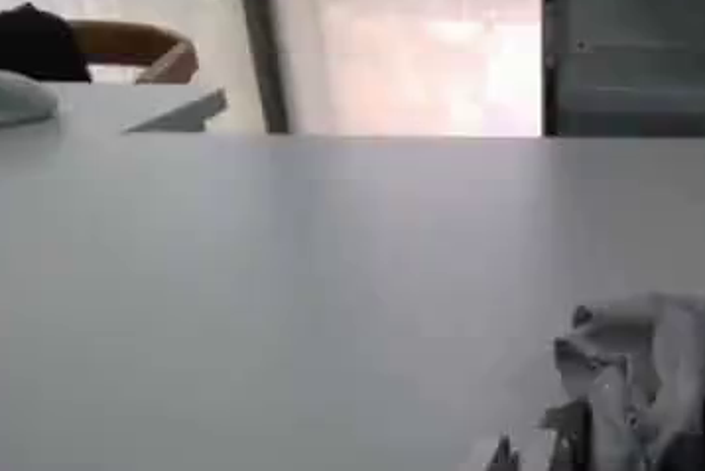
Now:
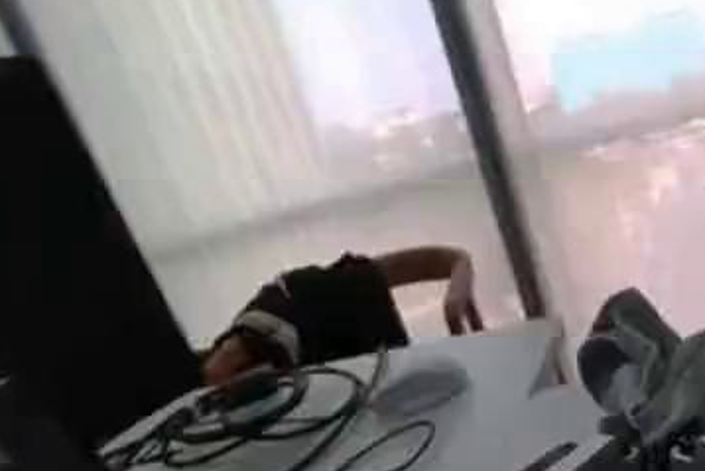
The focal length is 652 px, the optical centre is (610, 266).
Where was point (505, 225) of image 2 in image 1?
[252, 28]
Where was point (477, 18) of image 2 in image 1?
out of view
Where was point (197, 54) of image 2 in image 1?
out of view
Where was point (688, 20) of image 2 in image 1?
out of view
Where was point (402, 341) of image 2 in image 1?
hidden
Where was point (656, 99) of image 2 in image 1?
out of view
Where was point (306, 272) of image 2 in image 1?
out of view
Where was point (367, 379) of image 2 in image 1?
out of view
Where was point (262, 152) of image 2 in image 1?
out of view
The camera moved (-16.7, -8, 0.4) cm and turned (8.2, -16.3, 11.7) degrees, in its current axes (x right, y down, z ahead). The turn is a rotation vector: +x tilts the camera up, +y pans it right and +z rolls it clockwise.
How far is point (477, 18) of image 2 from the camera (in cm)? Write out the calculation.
Same point in image 1: out of view, so can't triangulate
Depth ≈ 166.3 cm
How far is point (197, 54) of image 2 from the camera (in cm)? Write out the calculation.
Same point in image 1: out of view, so can't triangulate
Depth ≈ 181.9 cm
